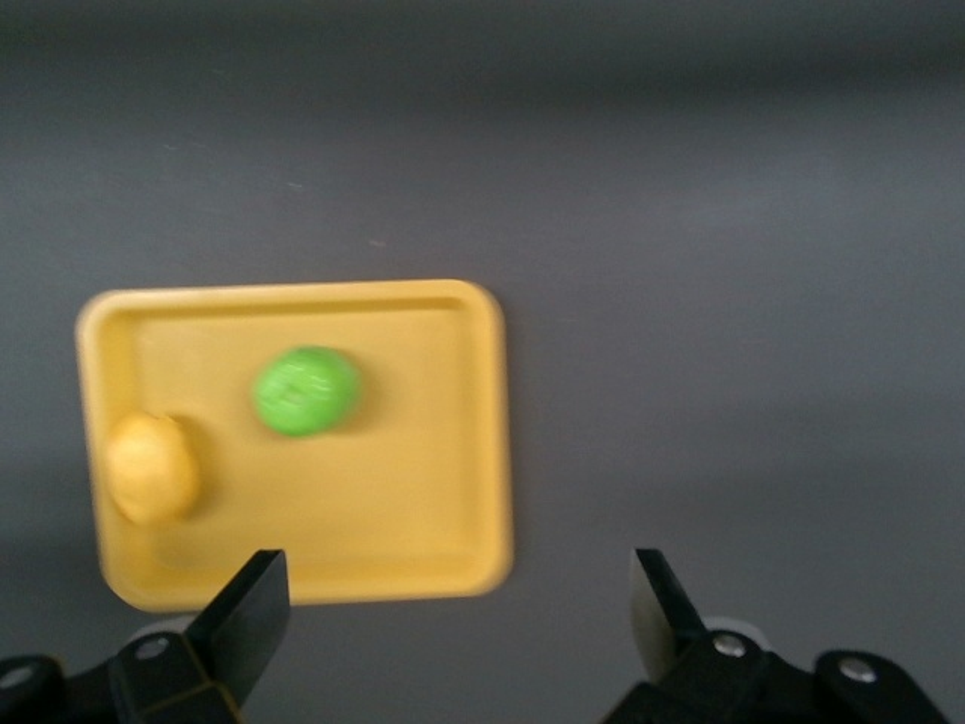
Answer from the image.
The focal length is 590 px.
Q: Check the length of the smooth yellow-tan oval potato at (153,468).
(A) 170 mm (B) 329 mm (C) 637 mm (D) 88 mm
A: D
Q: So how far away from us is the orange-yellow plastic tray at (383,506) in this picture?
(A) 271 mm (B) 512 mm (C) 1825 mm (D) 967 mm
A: B
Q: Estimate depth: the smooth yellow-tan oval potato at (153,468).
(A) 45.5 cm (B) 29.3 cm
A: A
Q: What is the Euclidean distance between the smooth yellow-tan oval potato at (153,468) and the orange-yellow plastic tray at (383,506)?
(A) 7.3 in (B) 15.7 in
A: A
